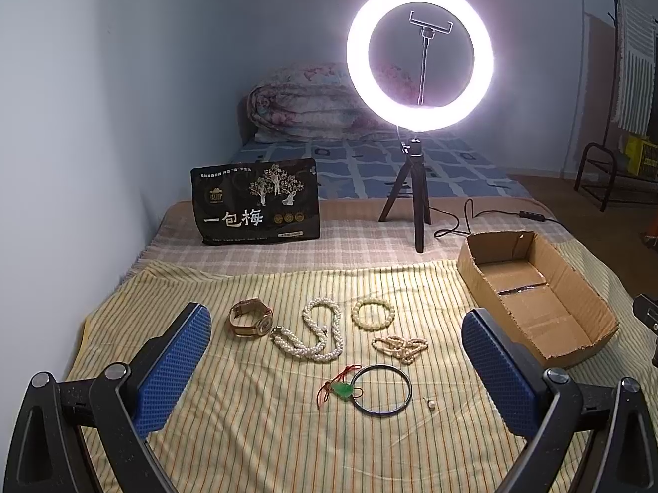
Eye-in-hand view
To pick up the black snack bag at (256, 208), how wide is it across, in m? 0.148 m
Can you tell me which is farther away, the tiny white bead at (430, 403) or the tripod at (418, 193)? The tripod
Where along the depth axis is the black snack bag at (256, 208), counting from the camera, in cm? 55.0 cm
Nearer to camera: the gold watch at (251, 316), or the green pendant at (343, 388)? The green pendant
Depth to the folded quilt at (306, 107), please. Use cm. 118.4 cm
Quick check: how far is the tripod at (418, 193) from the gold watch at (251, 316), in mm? 355 mm
